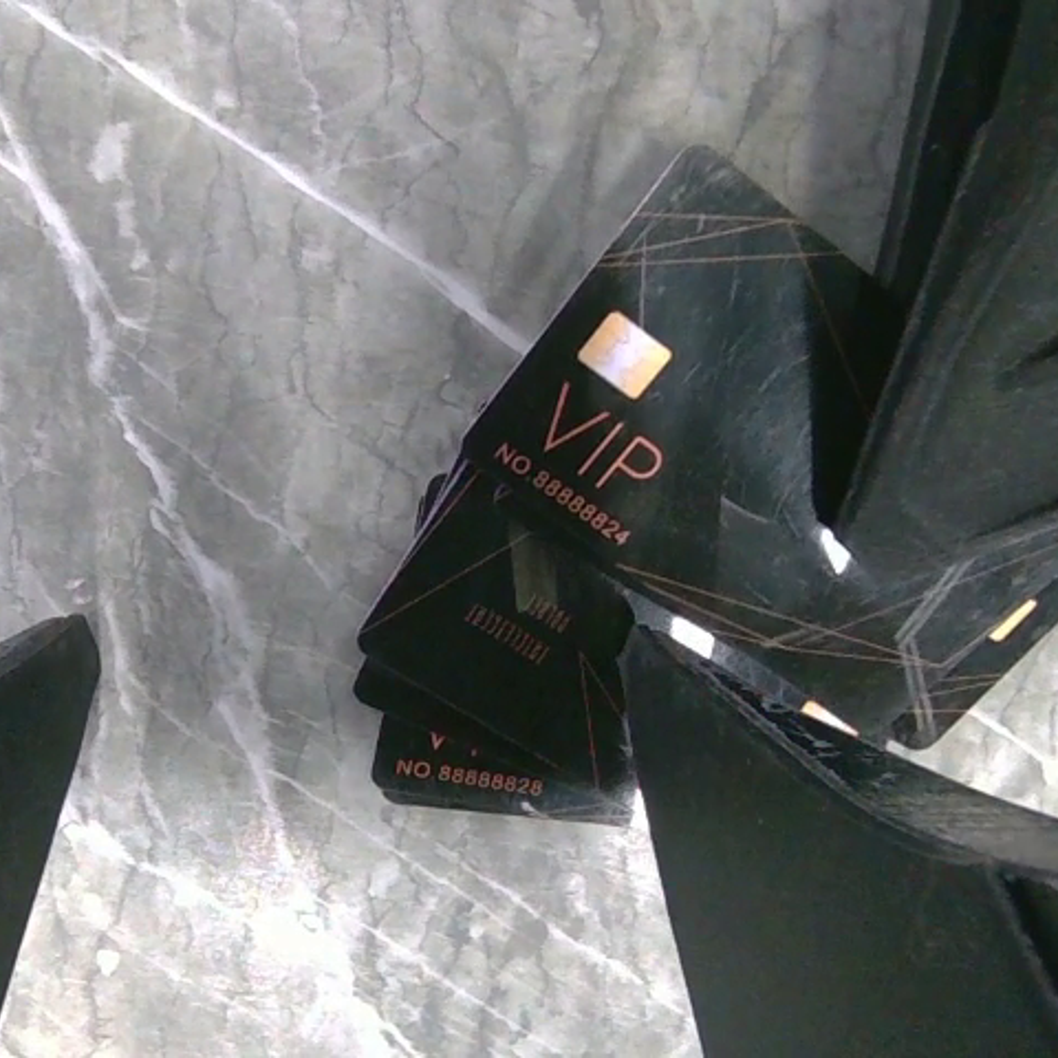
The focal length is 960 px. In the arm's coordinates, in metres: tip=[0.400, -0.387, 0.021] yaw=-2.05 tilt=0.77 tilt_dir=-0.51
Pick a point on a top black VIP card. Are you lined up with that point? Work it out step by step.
Top black VIP card: pixel (494, 627)
Where the gripper would land if lowered straight down: (353, 643)
Gap right in the picture ≈ 0.022 m
Gap up in the picture ≈ 0.003 m
Picture right, in the arm's axes = (cos(yaw), sin(yaw)) = (cos(-2.05), sin(-2.05)) = (-0.461, -0.887)
Picture up, in the arm's axes = (-sin(yaw), cos(yaw)) = (0.887, -0.461)
Move = gap right × picture right + gap up × picture up = 0.022 × (-0.461, -0.887) + 0.003 × (0.887, -0.461) = (-0.007, -0.021) m
Target = tip + move = (0.400, -0.387) + (-0.007, -0.021) = (0.393, -0.408) m
Length of the move = √((-0.007)² + (-0.021)²) = 0.022 m
Lined up (within 0.02 m)? 0.022 ≥ 0.02, so no
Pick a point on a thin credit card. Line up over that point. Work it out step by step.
Thin credit card: pixel (430, 772)
Where the gripper would land if lowered straight down: (353, 643)
Gap right in the picture ≈ 0.013 m
Gap up in the picture ≈ -0.023 m
Picture right, in the arm's axes = (cos(yaw), sin(yaw)) = (cos(-2.05), sin(-2.05)) = (-0.461, -0.887)
Picture up, in the arm's axes = (-sin(yaw), cos(yaw)) = (0.887, -0.461)
Move = gap right × picture right + gap up × picture up = 0.013 × (-0.461, -0.887) + (-0.023) × (0.887, -0.461) = (-0.026, -0.001) m
Target = tip + move = (0.400, -0.387) + (-0.026, -0.001) = (0.374, -0.388) m
Length of the move = √((-0.026)² + (-0.001)²) = 0.026 m
Lined up before moving (within 0.02 m)? 0.026 ≥ 0.02, so no
